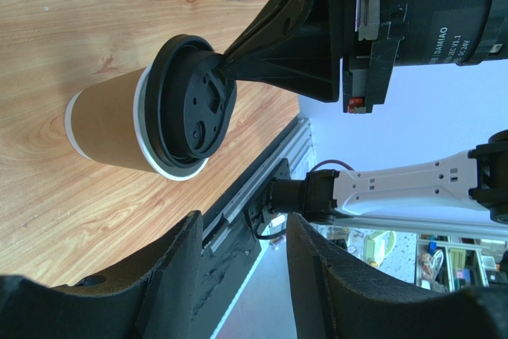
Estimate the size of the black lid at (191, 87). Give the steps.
Actual span ≈ 8.5 cm
Edge pixels: (171, 165), (204, 40)
Apparent span = √((204 - 171)² + (165 - 40)²) = 129 px
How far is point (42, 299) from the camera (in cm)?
3.7
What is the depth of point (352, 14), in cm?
12.9
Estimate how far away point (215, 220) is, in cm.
46.0
